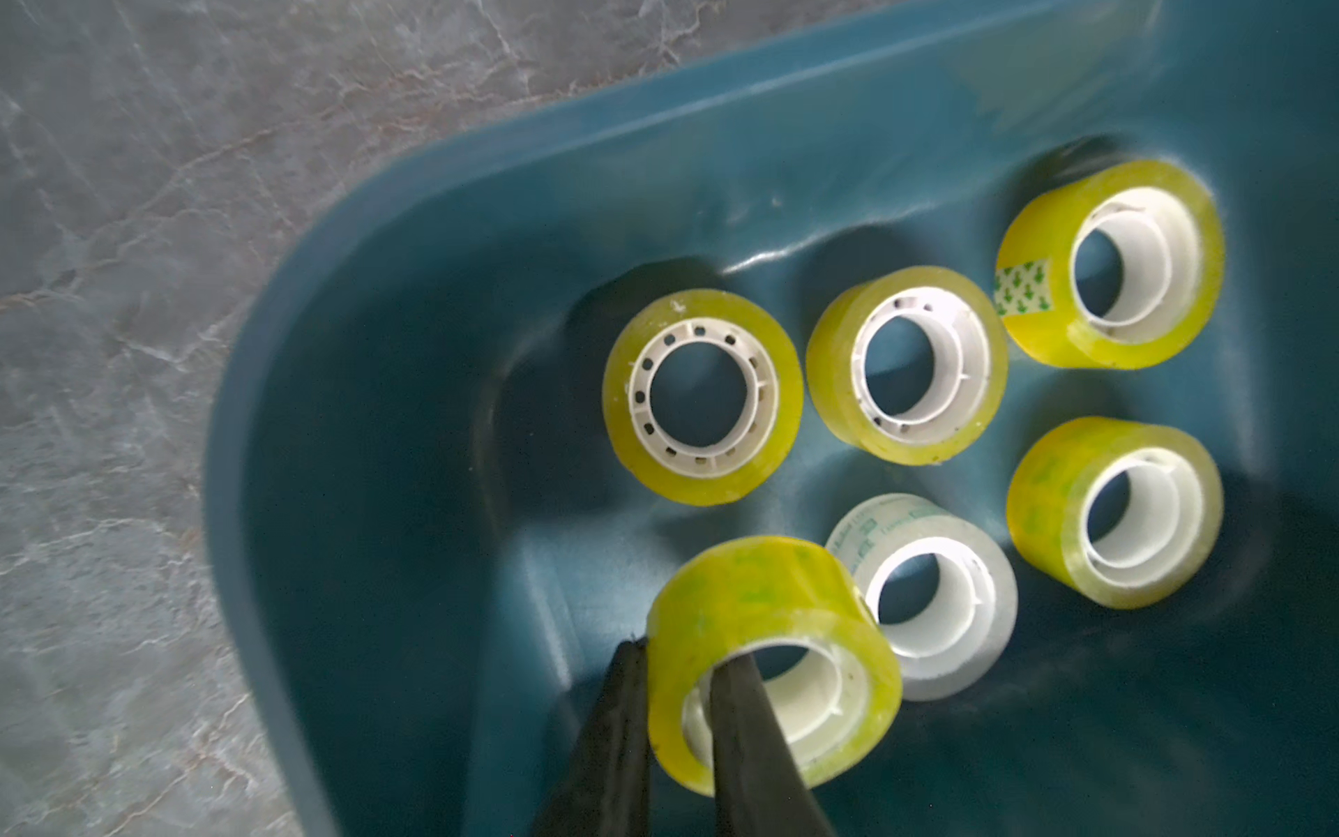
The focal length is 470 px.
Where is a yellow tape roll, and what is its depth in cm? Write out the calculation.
Position in the image: (1127, 568)
Opposite edges: (1070, 585), (1162, 426)
Apparent span = sqrt((1162 - 1070)^2 + (585 - 426)^2) = 184 px
Real span ≈ 4.7 cm
Distance from the camera = focal length * real span / apparent span = 470 * 4.7 / 184 = 12.0 cm
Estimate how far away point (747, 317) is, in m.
0.112
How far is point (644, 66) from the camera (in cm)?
12.3
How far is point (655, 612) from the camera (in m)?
0.092
